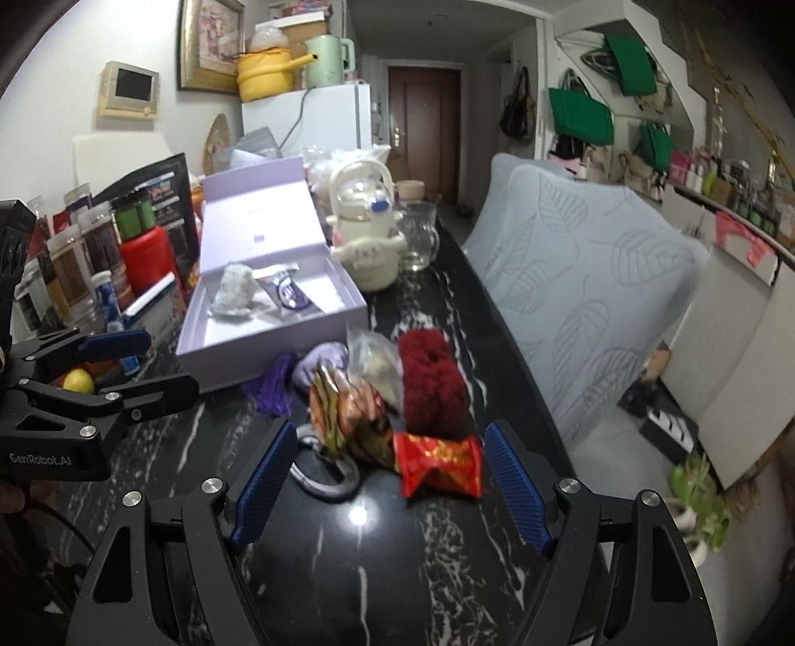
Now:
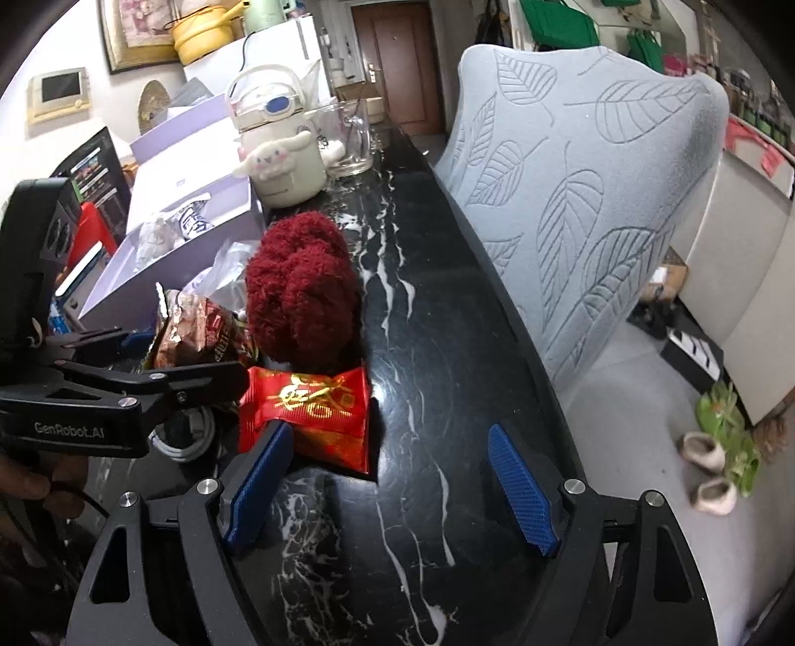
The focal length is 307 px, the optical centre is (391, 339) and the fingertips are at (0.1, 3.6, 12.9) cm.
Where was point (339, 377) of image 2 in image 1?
[462, 442]
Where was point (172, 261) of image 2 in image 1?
[291, 331]
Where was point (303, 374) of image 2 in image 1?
[441, 439]
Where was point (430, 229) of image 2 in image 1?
[484, 336]
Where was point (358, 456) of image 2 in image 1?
[474, 488]
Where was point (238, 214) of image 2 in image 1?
[356, 307]
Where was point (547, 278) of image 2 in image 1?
[559, 376]
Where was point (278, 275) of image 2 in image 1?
[434, 379]
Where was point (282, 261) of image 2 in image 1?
[429, 367]
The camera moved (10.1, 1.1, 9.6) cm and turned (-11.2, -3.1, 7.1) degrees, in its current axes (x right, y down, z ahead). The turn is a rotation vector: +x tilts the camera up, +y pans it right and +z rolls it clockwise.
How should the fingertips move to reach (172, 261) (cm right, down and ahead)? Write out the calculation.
In image 1: (291, 331)
Lens distortion: too large to triangulate
Depth by eye ≈ 21.3 cm
Right of the camera ≈ -19.2 cm
Down from the camera ≈ -6.8 cm
Offset = (right, down, depth) − fingertips = (-19.2, -6.8, 21.3) − (0.1, 3.6, 12.9) = (-19.3, -10.4, 8.4) cm
Between the fingers? no
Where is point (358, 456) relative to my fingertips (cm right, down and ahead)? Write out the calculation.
In image 1: (474, 488)
Lens distortion: too large to triangulate
Depth by eye ≈ 12.5 cm
Right of the camera ≈ -1.4 cm
Down from the camera ≈ 5.1 cm
Offset = (right, down, depth) − fingertips = (-1.4, 5.1, 12.5) − (0.1, 3.6, 12.9) = (-1.5, 1.5, -0.4) cm
Between the fingers? maybe
